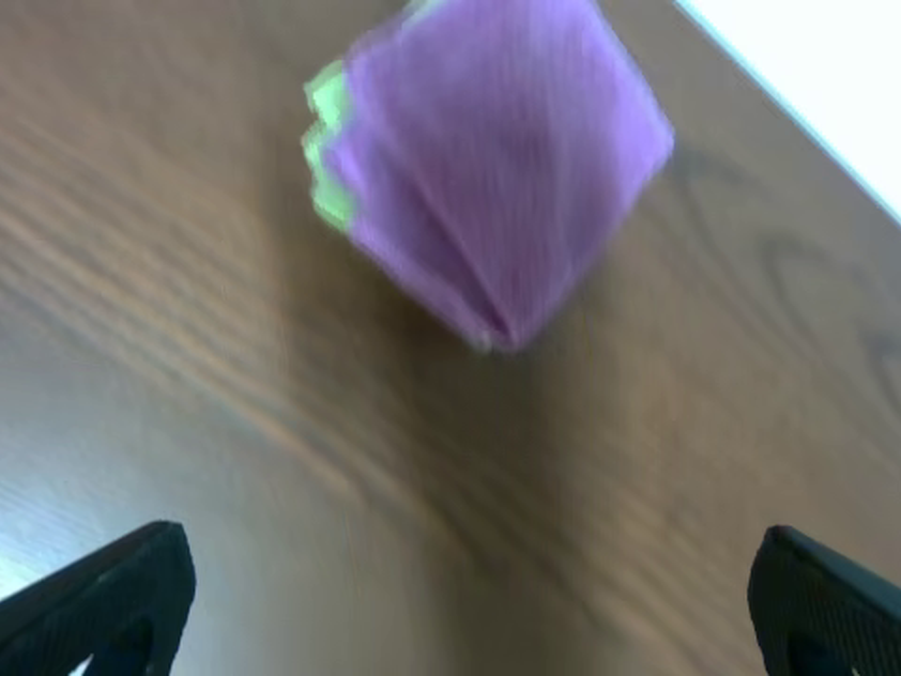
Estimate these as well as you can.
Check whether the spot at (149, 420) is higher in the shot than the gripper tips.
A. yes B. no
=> A.
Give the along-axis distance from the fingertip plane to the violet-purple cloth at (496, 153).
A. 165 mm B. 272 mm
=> A.
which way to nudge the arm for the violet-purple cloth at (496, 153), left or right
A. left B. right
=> B.
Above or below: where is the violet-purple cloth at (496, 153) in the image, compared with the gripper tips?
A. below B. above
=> B.
